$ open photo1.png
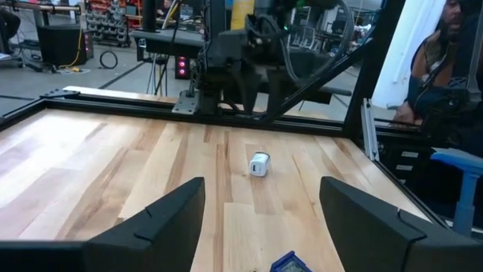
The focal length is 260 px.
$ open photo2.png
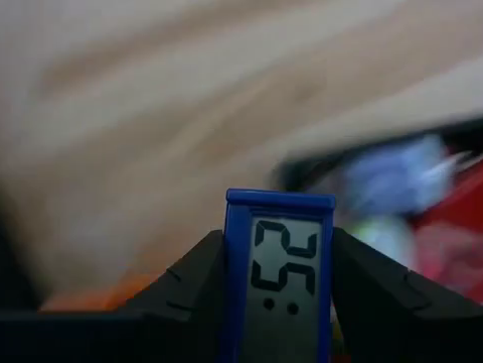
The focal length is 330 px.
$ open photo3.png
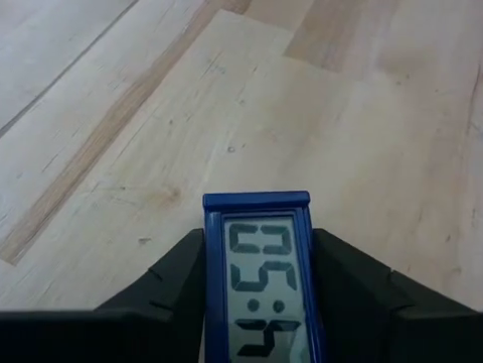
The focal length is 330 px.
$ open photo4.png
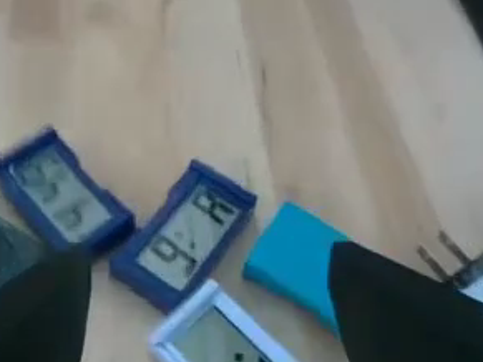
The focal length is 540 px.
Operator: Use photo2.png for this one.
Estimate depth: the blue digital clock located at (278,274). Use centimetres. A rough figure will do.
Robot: Approx. 9 cm
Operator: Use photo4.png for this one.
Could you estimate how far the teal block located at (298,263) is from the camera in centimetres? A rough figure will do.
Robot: Approx. 22 cm
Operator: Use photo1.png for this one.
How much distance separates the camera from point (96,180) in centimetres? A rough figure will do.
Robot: Approx. 37 cm
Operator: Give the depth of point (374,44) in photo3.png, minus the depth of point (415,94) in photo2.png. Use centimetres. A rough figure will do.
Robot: -3 cm
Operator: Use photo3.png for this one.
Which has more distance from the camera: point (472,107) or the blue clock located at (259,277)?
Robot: Point (472,107)
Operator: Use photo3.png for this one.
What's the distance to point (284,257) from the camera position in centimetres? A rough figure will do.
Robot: Approx. 10 cm
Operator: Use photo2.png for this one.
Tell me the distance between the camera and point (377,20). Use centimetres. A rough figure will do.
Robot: Approx. 19 cm
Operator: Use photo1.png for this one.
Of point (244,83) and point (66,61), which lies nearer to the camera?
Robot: Point (244,83)
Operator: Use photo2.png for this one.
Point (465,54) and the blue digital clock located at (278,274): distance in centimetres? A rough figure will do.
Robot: Approx. 20 cm
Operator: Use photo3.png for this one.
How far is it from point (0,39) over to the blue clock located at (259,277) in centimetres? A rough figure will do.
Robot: Approx. 17 cm
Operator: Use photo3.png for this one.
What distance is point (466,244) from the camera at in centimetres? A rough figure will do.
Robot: Approx. 12 cm
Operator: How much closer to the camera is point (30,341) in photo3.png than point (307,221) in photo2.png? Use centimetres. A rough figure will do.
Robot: 6 cm
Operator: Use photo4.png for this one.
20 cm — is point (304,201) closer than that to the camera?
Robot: No
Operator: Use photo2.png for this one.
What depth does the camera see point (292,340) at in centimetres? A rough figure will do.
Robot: Approx. 9 cm
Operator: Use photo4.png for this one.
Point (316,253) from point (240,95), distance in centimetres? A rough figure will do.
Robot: Approx. 10 cm
